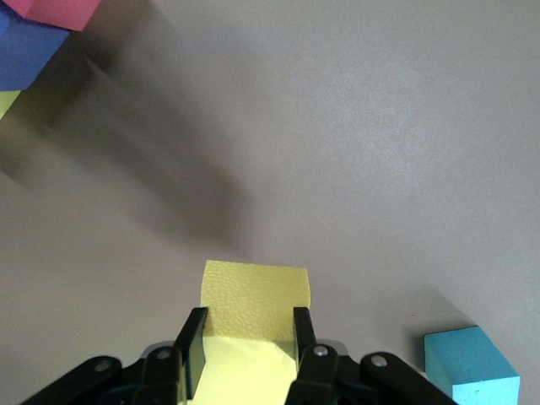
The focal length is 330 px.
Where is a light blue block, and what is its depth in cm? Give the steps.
Pixel: (470, 365)
Edge pixels: (424, 365), (510, 365)
Apparent size = 510 - 424 = 86 px
True size ≈ 8.0 cm
Distance from the camera = focal length · true size / apparent size = 330 · 8.0 / 86 = 30.7 cm
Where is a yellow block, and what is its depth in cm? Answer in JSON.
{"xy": [255, 308], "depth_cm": 15.8}
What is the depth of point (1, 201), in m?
0.288
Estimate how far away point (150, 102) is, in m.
0.256
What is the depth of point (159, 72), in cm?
24.7
